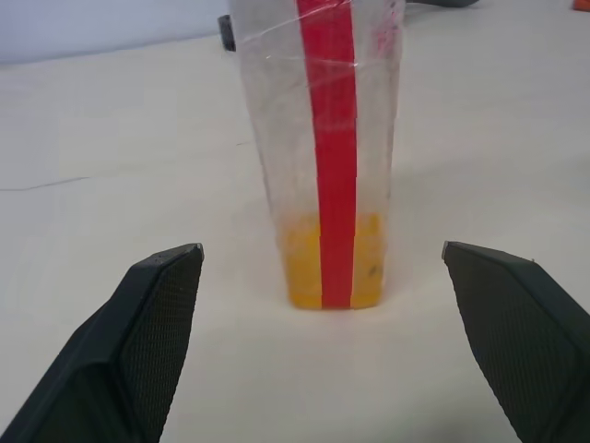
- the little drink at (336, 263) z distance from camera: 14.5 centimetres.
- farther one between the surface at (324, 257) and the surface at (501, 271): The surface at (324, 257).
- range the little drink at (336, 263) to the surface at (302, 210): 2.7 centimetres.
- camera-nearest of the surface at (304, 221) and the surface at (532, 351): The surface at (532, 351).
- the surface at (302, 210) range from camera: 13.2 centimetres.
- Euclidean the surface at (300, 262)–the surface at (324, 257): 1.0 centimetres.
